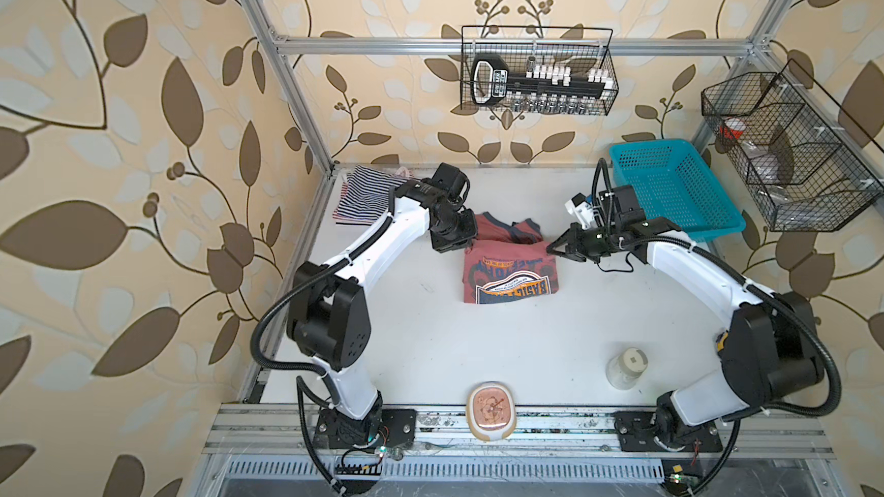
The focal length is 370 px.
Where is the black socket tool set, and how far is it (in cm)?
(542, 88), 84.5 cm
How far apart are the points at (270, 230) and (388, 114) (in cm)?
45.0
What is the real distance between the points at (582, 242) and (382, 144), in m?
0.733
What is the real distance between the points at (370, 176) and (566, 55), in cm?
64.2
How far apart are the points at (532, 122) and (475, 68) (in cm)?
36.4
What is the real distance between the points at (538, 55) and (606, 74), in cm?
19.3
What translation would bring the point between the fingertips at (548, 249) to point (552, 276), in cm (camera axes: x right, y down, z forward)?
1.3, 6.5, 2.6
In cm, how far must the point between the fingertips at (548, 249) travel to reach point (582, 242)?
10.6
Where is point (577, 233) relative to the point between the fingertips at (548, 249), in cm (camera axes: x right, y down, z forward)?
4.4, -4.5, -8.7
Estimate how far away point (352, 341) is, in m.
0.482
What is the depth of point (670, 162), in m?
1.177
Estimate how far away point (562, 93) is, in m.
0.857
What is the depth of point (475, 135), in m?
1.171
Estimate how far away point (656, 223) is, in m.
0.648
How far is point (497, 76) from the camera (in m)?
0.839
